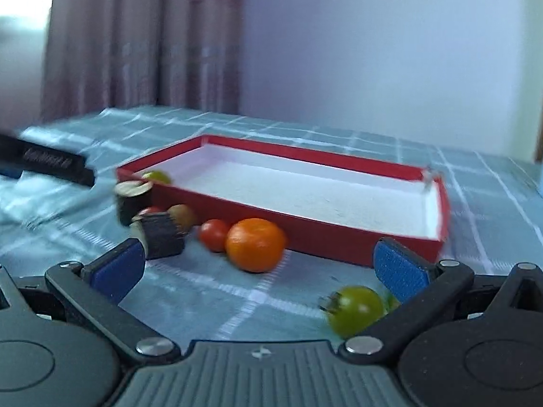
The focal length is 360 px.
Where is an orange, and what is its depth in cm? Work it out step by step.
Location: (254, 243)
Edge pixels: (226, 236), (283, 254)
Size in the image = sqrt((283 - 226)**2 + (254 - 236)**2) = 60 px
Actual size ~ 4.3 cm
Depth = focal length * actual size / size in the image = 360 * 4.3 / 60 = 25.8 cm
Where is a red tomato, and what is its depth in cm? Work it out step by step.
Location: (212, 235)
Edge pixels: (209, 249), (216, 219)
Size in the image = sqrt((216 - 209)**2 + (249 - 219)**2) = 31 px
Actual size ~ 2.5 cm
Depth = focal length * actual size / size in the image = 360 * 2.5 / 31 = 29.0 cm
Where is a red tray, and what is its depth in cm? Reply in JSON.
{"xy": [334, 205], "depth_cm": 37.7}
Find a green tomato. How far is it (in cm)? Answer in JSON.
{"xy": [352, 308], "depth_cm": 18.1}
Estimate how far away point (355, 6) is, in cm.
119.2
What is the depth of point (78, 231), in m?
0.282
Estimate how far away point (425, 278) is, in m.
0.090
